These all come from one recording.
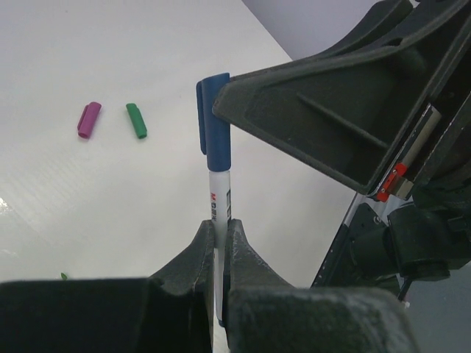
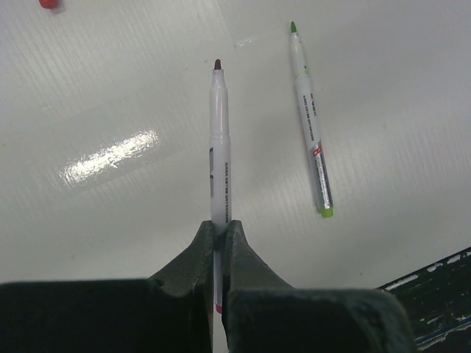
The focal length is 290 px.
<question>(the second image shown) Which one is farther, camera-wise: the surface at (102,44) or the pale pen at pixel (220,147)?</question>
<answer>Ranking the surface at (102,44) and the pale pen at pixel (220,147) by depth, the farther comes out as the surface at (102,44).</answer>
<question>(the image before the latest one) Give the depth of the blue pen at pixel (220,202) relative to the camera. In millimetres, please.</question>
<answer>The camera is separated from the blue pen at pixel (220,202) by 134 mm.</answer>
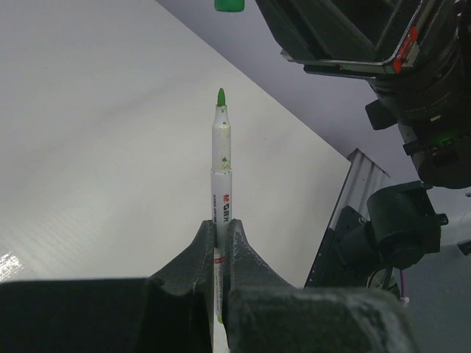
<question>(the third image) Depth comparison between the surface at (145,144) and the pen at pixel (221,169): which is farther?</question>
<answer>In terms of distance to the camera, between the surface at (145,144) and the pen at pixel (221,169) the larger belongs to the surface at (145,144).</answer>
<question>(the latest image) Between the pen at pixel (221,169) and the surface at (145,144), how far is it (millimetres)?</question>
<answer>Taking depth into account, the surface at (145,144) and the pen at pixel (221,169) are 291 mm apart.</answer>
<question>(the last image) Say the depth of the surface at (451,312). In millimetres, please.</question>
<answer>Measured from the camera, the surface at (451,312) is 475 mm away.</answer>
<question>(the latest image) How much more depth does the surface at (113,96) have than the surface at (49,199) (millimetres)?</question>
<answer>The depth offset of the surface at (113,96) relative to the surface at (49,199) is 119 mm.</answer>
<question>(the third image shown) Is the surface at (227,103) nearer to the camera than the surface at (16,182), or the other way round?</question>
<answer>In the comparison between the surface at (16,182) and the surface at (227,103), the closer to the camera is the surface at (16,182).</answer>
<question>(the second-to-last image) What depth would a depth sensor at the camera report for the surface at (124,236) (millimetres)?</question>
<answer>Along the camera's viewing axis, the surface at (124,236) is 203 mm out.</answer>
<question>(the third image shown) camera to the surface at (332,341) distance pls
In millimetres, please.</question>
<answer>Seen from the camera, the surface at (332,341) lies at a depth of 30 mm.</answer>
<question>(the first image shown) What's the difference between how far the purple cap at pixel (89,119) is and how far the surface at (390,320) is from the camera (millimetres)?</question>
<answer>Measured from the camera, the purple cap at pixel (89,119) sits behind the surface at (390,320) by 261 mm.</answer>
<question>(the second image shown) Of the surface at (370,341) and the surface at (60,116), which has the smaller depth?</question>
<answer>Between the surface at (370,341) and the surface at (60,116), the one closer to the camera is the surface at (370,341).</answer>
